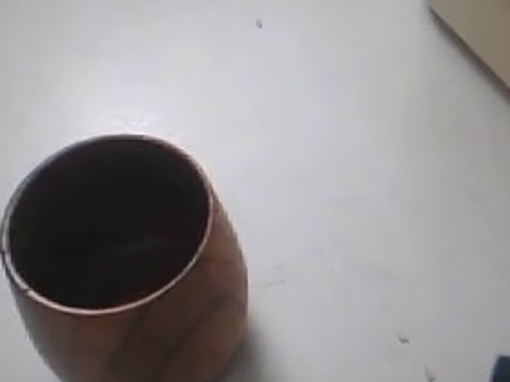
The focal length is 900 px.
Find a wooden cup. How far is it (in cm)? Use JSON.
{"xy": [117, 242], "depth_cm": 31.2}
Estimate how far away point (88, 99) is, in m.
0.413
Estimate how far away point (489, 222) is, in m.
0.346
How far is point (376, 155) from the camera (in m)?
0.372
